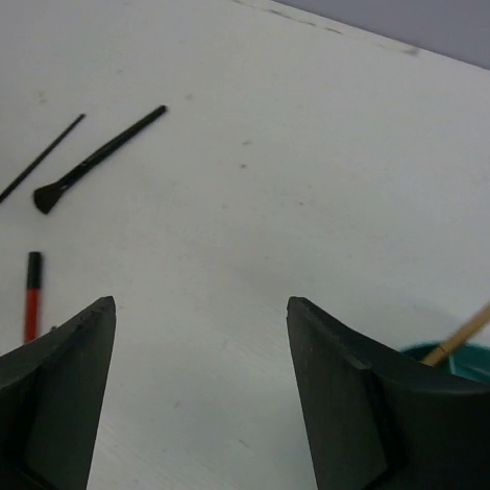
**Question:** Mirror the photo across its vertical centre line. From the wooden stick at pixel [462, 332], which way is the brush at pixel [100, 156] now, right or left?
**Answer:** right

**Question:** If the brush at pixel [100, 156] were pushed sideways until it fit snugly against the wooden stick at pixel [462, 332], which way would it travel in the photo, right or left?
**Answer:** right

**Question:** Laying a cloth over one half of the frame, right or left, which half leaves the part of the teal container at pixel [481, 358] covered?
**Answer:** right

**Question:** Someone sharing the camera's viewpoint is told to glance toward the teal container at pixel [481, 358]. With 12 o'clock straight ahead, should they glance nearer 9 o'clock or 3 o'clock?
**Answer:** 3 o'clock

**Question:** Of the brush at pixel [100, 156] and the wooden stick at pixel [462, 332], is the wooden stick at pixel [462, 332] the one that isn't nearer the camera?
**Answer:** no

